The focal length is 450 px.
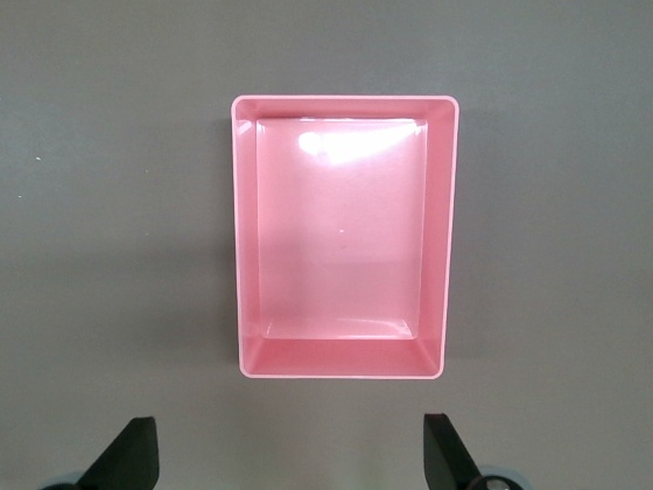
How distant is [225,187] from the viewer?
1.938 feet

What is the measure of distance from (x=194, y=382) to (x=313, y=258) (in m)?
0.249

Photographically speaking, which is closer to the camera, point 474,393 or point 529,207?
point 529,207

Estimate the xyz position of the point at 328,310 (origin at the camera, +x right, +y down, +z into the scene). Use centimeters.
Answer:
(0.2, 9.1, 62.0)

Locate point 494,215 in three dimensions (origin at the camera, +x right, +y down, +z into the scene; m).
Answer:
(0.221, -0.039, 0.594)

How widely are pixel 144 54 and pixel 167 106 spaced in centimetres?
6.8

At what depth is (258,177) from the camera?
0.590m

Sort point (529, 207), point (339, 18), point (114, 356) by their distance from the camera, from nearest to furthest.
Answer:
point (339, 18)
point (529, 207)
point (114, 356)

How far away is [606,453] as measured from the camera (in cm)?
65.5

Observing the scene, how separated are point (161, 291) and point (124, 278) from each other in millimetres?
54

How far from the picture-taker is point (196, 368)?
24.98 inches

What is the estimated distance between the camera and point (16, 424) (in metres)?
0.651

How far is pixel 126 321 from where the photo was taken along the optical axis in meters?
0.623

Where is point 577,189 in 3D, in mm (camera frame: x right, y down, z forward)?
(326, -72, 588)

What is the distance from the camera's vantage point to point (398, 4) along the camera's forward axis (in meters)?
0.551

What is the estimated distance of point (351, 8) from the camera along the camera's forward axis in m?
0.552

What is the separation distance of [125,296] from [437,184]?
442mm

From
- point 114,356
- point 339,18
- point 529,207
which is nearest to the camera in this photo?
point 339,18

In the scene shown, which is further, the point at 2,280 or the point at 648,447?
the point at 648,447

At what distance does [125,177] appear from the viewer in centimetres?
58.9

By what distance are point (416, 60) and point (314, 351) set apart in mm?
391

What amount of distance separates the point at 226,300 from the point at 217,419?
18.3cm

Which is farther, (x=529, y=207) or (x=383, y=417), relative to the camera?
(x=383, y=417)
